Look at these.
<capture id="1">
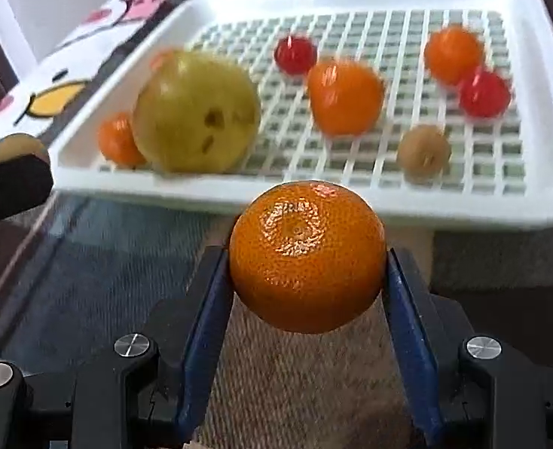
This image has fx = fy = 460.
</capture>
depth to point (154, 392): 8 cm
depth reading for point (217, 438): 18 cm
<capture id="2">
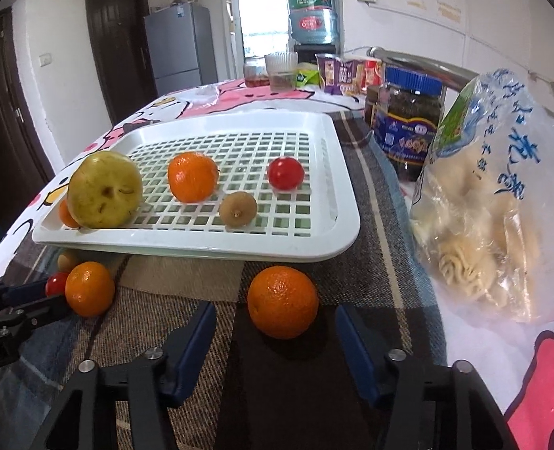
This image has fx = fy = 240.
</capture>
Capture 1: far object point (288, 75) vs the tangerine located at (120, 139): Point (288, 75)
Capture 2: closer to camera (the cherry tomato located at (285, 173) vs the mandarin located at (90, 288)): The mandarin
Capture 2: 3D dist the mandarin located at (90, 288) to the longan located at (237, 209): 12 cm
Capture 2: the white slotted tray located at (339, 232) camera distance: 14 cm
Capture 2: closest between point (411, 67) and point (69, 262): Point (69, 262)
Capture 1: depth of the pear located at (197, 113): 22 cm
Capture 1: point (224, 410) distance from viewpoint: 18 cm
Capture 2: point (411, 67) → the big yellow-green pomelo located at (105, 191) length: 77 cm
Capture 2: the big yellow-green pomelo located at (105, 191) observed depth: 15 cm
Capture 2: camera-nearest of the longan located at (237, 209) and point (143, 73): The longan located at (237, 209)
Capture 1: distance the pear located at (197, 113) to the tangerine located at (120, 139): 7 cm
